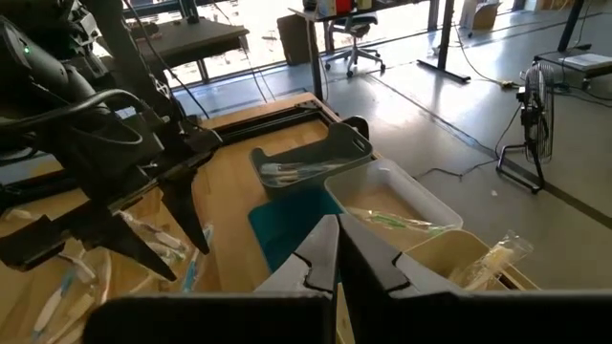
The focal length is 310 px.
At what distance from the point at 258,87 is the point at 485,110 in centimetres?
223.3

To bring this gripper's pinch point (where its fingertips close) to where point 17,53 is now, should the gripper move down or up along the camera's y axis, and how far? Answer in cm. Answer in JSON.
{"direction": "up", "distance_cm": 9.0}

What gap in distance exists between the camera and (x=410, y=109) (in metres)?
2.645

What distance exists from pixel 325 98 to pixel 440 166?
4.757 ft

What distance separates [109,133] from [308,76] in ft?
11.189

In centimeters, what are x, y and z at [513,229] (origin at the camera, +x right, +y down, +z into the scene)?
(99.8, 28.9, 151.3)

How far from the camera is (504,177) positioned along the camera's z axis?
182.1cm

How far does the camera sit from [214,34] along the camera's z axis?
112.3cm

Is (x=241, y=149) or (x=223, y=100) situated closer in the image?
(x=241, y=149)

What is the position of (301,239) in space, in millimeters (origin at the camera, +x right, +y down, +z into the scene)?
(-17, 109, 496)

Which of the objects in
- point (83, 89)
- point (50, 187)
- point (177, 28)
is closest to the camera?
point (83, 89)

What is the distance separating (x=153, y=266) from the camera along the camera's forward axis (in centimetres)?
25.8

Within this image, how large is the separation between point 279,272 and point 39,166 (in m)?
0.942

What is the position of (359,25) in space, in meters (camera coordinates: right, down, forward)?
(0.476, -1.486, 3.121)

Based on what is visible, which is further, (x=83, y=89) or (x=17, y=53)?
(x=83, y=89)

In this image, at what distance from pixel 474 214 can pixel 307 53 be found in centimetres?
272.6

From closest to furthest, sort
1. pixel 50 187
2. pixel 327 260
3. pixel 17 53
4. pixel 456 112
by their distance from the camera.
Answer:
pixel 327 260
pixel 17 53
pixel 50 187
pixel 456 112

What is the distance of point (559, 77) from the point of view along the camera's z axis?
2.724 meters

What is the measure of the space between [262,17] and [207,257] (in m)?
3.571

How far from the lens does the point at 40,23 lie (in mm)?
247

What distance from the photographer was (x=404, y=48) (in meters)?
3.785

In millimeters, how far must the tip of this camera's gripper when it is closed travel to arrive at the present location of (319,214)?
413

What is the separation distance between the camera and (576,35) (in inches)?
124.99

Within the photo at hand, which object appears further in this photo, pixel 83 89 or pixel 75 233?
pixel 83 89

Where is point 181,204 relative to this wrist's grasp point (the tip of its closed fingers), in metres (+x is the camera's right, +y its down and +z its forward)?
(-0.130, 0.012, 0.172)

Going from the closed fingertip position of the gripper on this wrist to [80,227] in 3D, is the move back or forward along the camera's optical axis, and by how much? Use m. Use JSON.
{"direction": "forward", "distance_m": 0.121}

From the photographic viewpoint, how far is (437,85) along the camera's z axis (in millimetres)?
2963
